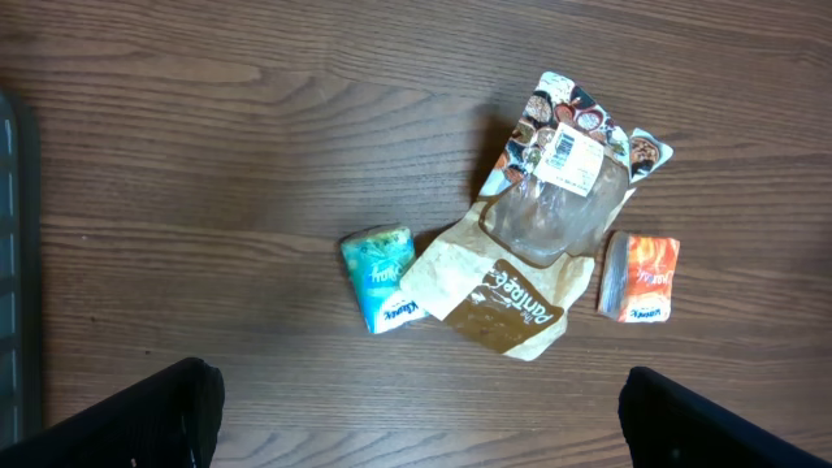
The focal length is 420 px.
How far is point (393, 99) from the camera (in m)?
0.330
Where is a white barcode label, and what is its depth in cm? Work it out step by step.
Position in the image: (567, 168)
Endpoints: (560, 186), (583, 134)
Span in the image = sqrt((583 - 560)^2 + (186 - 134)^2) = 57 px
Actual span ≈ 3.9 cm
Depth = focal length * actual span / span in the image = 420 * 3.9 / 57 = 28.7 cm
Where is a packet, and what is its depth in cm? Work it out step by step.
Position in the image: (495, 281)
Endpoints: (464, 333), (610, 118)
Span in the image = sqrt((610 - 464)^2 + (333 - 118)^2) = 260 px
Actual span ≈ 18.8 cm
Depth = focal length * actual span / span in the image = 420 * 18.8 / 260 = 30.4 cm
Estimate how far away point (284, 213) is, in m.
0.324
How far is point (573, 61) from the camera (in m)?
0.353
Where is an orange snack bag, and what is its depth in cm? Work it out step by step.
Position in the image: (640, 268)
Endpoints: (632, 322), (644, 237)
Span in the image = sqrt((644 - 632)^2 + (322 - 237)^2) = 86 px
Actual span ≈ 7.2 cm
Depth = focal length * actual span / span in the image = 420 * 7.2 / 86 = 35.2 cm
